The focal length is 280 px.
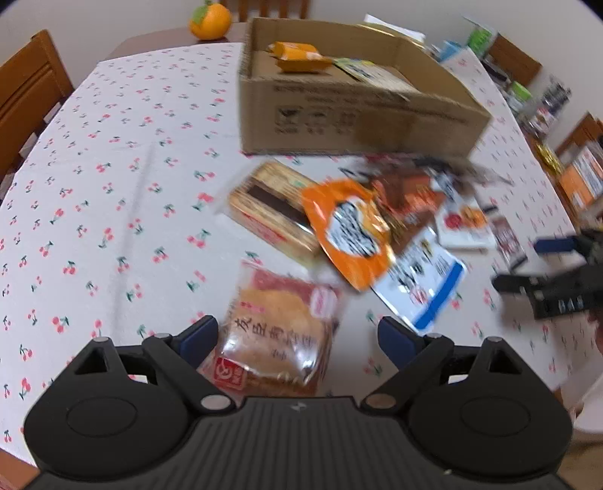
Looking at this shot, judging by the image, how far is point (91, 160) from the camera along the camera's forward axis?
220mm

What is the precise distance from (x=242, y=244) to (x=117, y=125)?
0.739ft

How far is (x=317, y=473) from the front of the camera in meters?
0.039

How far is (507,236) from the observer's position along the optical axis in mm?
237

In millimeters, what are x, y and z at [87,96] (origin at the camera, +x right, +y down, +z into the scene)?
(-317, -236, 282)

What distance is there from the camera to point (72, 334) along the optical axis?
0.144 m

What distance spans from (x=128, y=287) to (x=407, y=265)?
0.649 feet

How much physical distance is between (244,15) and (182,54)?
0.809 meters

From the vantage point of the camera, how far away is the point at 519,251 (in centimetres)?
23.1

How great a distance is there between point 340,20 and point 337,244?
1319 millimetres

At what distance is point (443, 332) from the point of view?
0.591ft

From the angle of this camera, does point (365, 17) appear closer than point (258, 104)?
No

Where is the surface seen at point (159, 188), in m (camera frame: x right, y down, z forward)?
(-0.117, -0.055, 0.212)

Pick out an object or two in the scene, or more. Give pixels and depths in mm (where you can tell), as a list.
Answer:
- orange pouch (348, 230): 188 mm
- clear-wrapped round pastry (277, 333)
- biscuit pack (273, 210): 189 mm

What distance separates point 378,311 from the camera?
0.599ft

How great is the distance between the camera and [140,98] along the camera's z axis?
0.911 feet
